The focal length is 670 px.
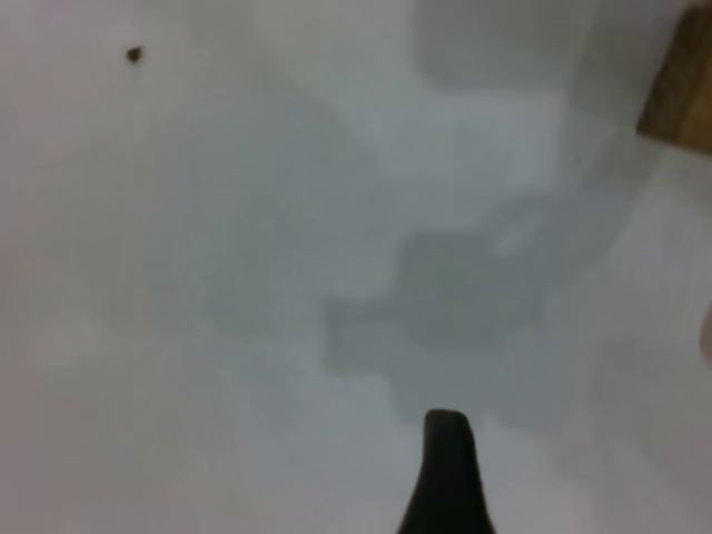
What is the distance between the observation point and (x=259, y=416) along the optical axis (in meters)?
0.20

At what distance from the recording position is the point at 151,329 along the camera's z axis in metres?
0.19

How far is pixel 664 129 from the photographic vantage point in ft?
0.51

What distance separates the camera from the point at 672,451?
0.600 ft

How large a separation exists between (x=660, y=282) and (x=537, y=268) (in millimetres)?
30

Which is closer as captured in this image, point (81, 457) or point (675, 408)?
point (675, 408)

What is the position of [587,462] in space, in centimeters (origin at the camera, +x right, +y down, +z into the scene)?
(6.5, 5.2, 18.6)

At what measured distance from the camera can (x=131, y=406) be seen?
0.20 metres

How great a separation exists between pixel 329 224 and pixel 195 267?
0.04 metres

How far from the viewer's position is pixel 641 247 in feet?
0.57

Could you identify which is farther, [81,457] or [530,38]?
[81,457]

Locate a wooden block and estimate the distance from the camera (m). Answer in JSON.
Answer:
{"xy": [681, 98], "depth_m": 0.151}

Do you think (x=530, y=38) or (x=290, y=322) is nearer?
(x=530, y=38)

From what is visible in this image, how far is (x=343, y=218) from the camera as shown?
18.2cm

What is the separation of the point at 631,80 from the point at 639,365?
73 mm

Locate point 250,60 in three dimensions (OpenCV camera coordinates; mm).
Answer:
(-25, -54, 174)

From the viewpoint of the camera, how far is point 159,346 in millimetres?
195

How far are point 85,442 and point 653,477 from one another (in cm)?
16.3
